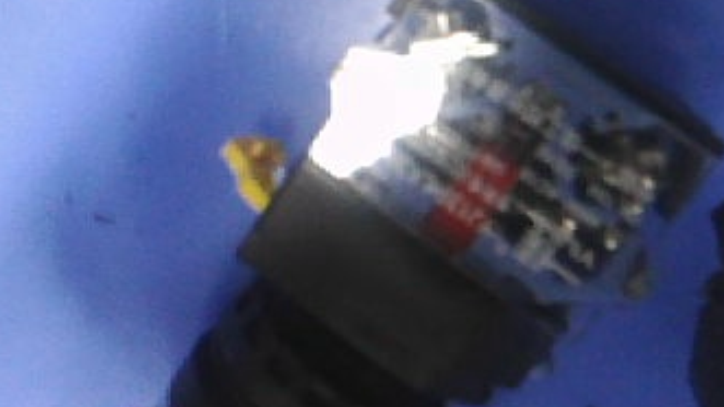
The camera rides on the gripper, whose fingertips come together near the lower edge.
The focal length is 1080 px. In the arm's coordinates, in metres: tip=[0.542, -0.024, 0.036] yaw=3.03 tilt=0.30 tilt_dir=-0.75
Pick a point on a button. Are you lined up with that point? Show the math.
Button: pixel (392, 318)
Spot straight below the gripper: (323, 405)
Offset right in the picture ~ 0.007 m
Offset up in the picture ~ 0.014 m
Picture right, in the arm's axes = (cos(yaw), sin(yaw)) = (cos(3.03), sin(3.03)) = (-0.994, 0.111)
Picture up, in the arm's axes = (-sin(yaw), cos(yaw)) = (-0.111, -0.994)
Move = offset right * picture right + offset up * picture up = 0.007 * (-0.994, 0.111) + 0.014 * (-0.111, -0.994) = (-0.009, -0.013) m
Target = tip + move = (0.542, -0.024) + (-0.009, -0.013) = (0.533, -0.037) m
Length of the move = sqrt((-0.009)**2 + (-0.013)**2) = 0.016 m
Lined up (within 0.02 m)? 0.016 < 0.02, so yes
